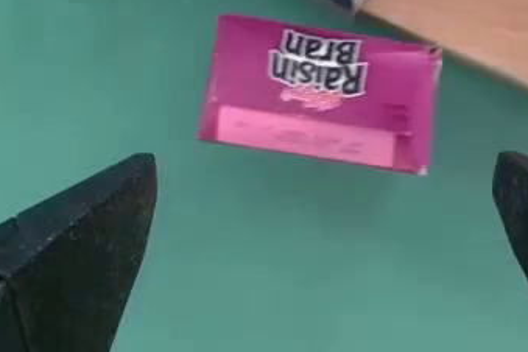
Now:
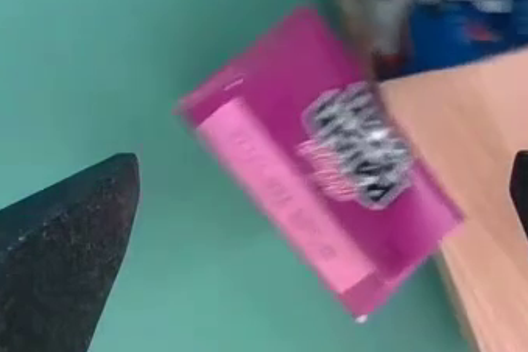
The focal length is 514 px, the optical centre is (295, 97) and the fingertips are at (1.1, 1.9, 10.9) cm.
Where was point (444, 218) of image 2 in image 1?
[414, 59]
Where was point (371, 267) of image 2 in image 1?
[390, 133]
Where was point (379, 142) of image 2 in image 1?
[326, 54]
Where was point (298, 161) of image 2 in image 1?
[287, 106]
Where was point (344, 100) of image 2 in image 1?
[283, 50]
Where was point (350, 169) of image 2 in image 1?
[323, 84]
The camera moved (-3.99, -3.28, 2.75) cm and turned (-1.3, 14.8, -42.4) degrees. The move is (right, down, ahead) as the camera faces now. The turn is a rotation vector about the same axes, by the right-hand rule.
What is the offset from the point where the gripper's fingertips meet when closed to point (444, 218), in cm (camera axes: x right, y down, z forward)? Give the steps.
Match in image 1: (414, 59)
Lens distortion: small
Without the rotation = (414, 59) rotated by (1.3, -14.8, 42.4) degrees = (289, 91)
Disparity in x = 289 − 444 = -155 px
Pixels from centre = 289 − 295 = -6 px
Depth = (focal length × move right − pixels from centre × move ahead) ÷ disparity = (514 × (-3.99) − (-6) × 2.75) ÷ (-155) = (-2050.86 − (-16.5)) ÷ (-155) = -2034.36 ÷ (-155) = 13.1 cm
Right of the camera = (x − centre x) × depth ÷ focal length = (444 − 295) × 13.1 ÷ 514 = 3.8 cm
Down from the camera = (y − centre y) × depth ÷ focal length = (218 − 97) × 13.1 ÷ 514 = 3.1 cm
From the fingertips = (right, down, depth) − fingertips = (3.8, 3.1, 13.1) − (1.1, 1.9, 10.9) = (2.7, 1.2, 2.2) cm
Is that point where the fingertips would close? no
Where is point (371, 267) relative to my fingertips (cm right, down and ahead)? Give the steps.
Match in image 1: (390, 133)
Lens distortion: small
Without the rotation = (390, 133) rotated by (1.3, -14.8, 42.4) degrees = (223, 129)
Disparity in x = 223 − 371 = -148 px
Pixels from centre = 223 − 295 = -72 px
Depth = (focal length × move right − pixels from centre × move ahead) ÷ disparity = (514 × (-3.99) − (-72) × 2.75) ÷ (-148) = (-2050.86 − (-198)) ÷ (-148) = -1852.86 ÷ (-148) = 12.5 cm
Right of the camera = (x − centre x) × depth ÷ focal length = (371 − 295) × 12.5 ÷ 514 = 1.8 cm
Down from the camera = (y − centre y) × depth ÷ focal length = (267 − 97) × 12.5 ÷ 514 = 4.1 cm
From the fingertips = (right, down, depth) − fingertips = (1.8, 4.1, 12.5) − (1.1, 1.9, 10.9) = (0.7, 2.2, 1.6) cm
Is that point where the fingertips would close? no
